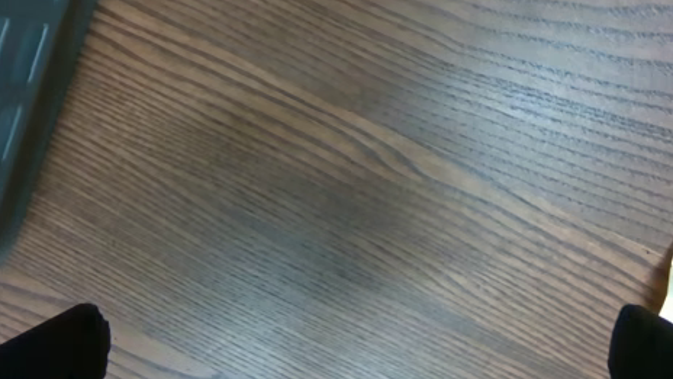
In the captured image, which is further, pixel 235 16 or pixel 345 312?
pixel 345 312

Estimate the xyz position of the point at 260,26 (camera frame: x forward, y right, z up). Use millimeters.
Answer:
(228, -37, 80)

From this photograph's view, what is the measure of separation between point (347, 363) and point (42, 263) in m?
0.177

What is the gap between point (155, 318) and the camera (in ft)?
0.873

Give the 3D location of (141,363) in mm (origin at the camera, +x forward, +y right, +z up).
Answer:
(273, -109, -98)

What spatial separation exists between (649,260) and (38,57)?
29.6 cm

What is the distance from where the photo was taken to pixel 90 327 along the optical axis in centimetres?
9.1

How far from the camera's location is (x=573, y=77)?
0.216 m

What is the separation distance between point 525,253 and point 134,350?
0.720 feet

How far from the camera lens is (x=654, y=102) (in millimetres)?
214

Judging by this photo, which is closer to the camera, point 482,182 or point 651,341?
point 651,341

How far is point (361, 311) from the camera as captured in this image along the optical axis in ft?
0.824

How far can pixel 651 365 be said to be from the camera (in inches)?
3.01

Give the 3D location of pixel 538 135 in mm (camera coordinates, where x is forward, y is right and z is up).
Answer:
(223, 98, 26)

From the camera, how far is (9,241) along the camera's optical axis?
10.26 inches

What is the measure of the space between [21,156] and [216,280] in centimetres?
11.3

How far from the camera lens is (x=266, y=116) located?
0.777ft

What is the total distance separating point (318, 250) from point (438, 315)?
2.81 inches

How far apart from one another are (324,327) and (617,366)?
18.4cm

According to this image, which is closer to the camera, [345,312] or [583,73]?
[583,73]

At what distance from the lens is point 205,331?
26.4cm
